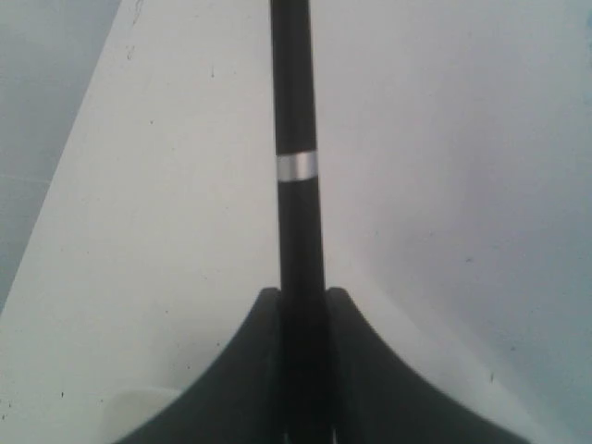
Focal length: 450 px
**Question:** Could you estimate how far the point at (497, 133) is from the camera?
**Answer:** 12.4 centimetres

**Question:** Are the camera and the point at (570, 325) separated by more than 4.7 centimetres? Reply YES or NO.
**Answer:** YES

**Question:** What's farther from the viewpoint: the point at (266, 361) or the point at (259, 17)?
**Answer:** the point at (259, 17)

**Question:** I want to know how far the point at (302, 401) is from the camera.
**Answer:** 10.2 centimetres

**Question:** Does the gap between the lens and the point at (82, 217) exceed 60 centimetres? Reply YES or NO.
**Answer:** NO

